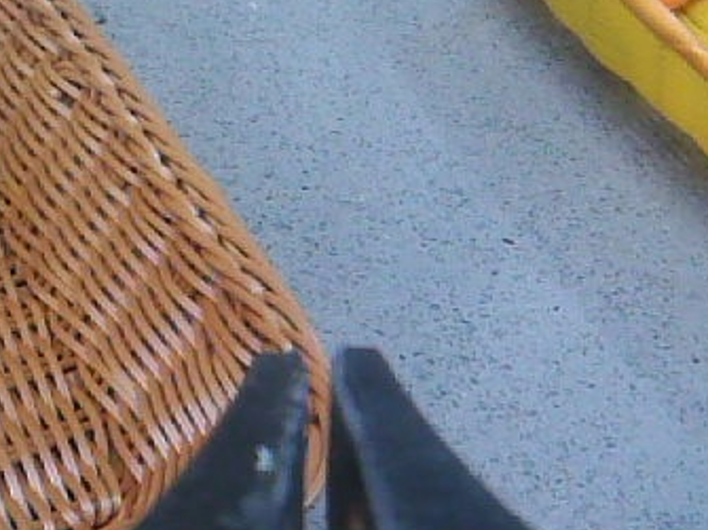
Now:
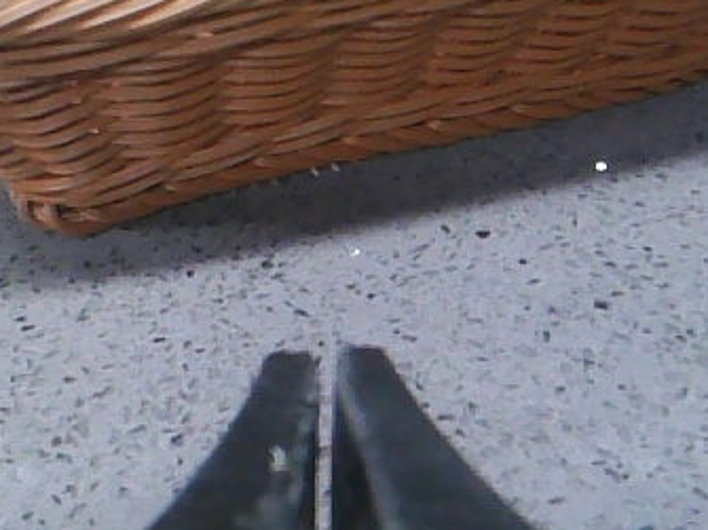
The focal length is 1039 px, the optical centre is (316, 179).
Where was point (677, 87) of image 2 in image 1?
out of view
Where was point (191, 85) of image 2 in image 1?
out of view
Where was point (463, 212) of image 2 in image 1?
out of view
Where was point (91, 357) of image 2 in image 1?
out of view
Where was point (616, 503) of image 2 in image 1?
out of view
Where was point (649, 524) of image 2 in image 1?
out of view
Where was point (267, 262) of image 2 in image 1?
out of view
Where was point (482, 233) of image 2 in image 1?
out of view
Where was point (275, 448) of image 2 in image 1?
on the gripper
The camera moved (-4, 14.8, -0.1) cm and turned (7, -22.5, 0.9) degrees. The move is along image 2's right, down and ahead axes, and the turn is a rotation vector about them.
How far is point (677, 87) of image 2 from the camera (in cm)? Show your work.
Same point in image 1: out of view, so can't triangulate
Depth by eye: about 24.7 cm
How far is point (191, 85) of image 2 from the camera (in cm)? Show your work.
Same point in image 1: out of view, so can't triangulate
Depth by eye: about 19.2 cm
